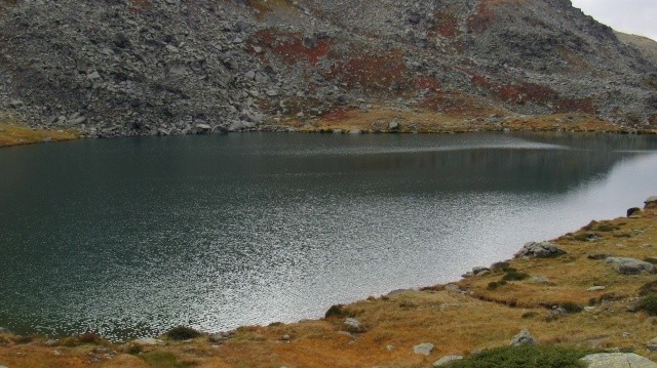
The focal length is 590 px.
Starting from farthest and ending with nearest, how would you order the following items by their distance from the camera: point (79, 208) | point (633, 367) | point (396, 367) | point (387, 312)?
point (79, 208) → point (387, 312) → point (396, 367) → point (633, 367)

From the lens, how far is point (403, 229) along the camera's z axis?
64.3m

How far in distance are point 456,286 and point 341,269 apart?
387 inches

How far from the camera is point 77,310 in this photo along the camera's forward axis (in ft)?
132

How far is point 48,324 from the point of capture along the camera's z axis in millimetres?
38059

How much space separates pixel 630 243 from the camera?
182 ft

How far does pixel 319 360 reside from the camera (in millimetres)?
33042

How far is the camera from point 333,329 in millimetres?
38557

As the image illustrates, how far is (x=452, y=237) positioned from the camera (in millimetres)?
62560

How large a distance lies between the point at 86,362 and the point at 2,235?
107ft

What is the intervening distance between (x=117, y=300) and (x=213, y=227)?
2079cm

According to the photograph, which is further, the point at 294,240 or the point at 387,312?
the point at 294,240

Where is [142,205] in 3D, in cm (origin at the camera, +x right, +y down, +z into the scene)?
(-2302, 270, 7142)

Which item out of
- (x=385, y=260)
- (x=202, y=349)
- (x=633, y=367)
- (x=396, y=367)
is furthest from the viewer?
(x=385, y=260)

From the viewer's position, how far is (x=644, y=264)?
4419 cm

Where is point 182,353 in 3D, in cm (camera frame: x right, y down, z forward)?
(-831, 957, 3321)

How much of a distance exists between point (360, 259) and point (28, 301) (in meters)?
27.8

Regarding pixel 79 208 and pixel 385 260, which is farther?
pixel 79 208

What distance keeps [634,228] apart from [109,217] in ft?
182

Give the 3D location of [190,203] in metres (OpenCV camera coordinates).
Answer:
(-17.39, 2.48, 73.16)

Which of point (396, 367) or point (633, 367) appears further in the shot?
point (396, 367)

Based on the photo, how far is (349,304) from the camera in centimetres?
4328

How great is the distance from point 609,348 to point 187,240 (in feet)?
136
